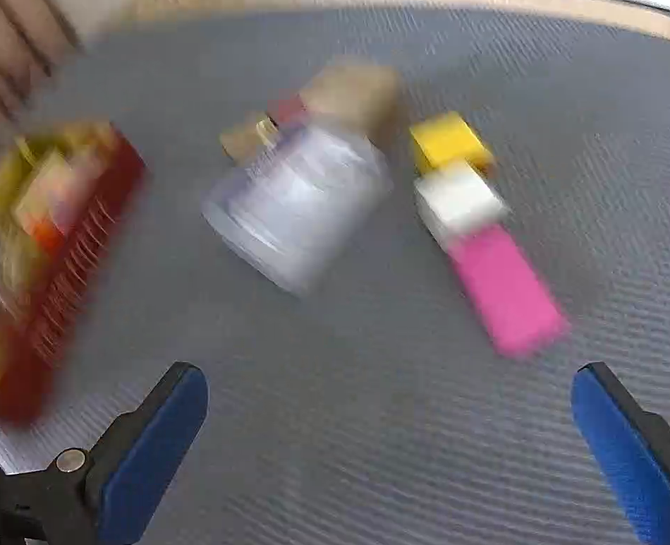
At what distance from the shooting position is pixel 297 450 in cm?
18.6

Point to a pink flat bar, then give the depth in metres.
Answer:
(508, 294), 0.176 metres

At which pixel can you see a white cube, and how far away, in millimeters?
(459, 201), 190 millimeters

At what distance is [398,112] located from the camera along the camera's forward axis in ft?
0.87

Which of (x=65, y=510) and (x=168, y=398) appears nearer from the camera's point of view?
(x=65, y=510)

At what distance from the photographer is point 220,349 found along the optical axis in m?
0.22

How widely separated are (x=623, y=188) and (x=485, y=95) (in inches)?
4.35

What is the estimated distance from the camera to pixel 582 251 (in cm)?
19.1

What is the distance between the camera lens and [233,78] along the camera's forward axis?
0.34 meters

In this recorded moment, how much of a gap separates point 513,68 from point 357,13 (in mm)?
160

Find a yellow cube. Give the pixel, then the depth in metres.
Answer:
[448, 141], 0.212 metres

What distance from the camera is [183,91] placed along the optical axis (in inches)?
13.80

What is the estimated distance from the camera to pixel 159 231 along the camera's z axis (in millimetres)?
277

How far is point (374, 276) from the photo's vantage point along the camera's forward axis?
0.713ft

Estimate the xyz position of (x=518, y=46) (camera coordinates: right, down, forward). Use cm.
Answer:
(13.6, -17.2, 27.5)

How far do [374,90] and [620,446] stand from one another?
0.749 ft

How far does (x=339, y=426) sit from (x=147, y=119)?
0.31 m

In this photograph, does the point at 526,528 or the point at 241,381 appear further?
the point at 241,381

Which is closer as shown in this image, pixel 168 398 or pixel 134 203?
pixel 168 398

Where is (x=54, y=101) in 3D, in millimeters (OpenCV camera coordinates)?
(-370, -207, 440)

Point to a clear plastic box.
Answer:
(297,201)
